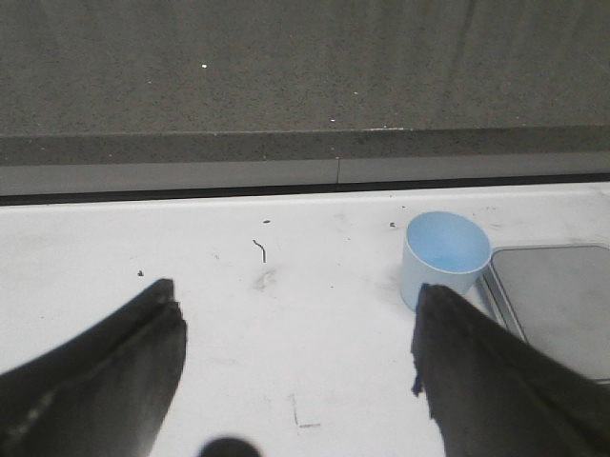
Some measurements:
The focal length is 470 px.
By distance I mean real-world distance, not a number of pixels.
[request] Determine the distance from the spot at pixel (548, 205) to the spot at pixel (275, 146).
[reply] 0.341 meters.
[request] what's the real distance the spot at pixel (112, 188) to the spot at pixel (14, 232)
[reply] 0.112 meters.
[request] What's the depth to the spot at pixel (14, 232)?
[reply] 0.520 meters.
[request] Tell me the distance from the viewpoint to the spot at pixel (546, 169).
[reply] 0.600 meters.
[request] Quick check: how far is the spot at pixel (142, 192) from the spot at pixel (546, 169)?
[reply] 0.506 meters.
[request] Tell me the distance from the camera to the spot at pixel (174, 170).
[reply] 0.545 meters.
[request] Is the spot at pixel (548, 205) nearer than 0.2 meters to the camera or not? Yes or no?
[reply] No.
